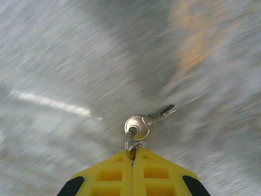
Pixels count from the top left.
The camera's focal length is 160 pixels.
[request] How far is point column 248, row 115 away from point column 62, row 87 (millimeters)?
[reply] 104
[request] Tell me the distance between point column 197, row 169 and point column 3, row 149. (Unit: millimeters)
[reply] 129
[request] How far back from the lens is point column 248, row 115 (millimeters)?
[reply] 89
[request] Tell me how far into the scene point column 62, row 87 sits, measured from the camera. (Unit: millimeters)
[reply] 83
[request] From this vantage point, how far off is point column 136, row 101 (millimeters)?
[reply] 86
[request] If you stretched a string from point column 33, row 124 straight to point column 136, row 101, how long would it be (millimeters)?
[reply] 63
[request] Estimate how far from the lens point column 67, row 121 is. (Unit: millimeters)
[reply] 92
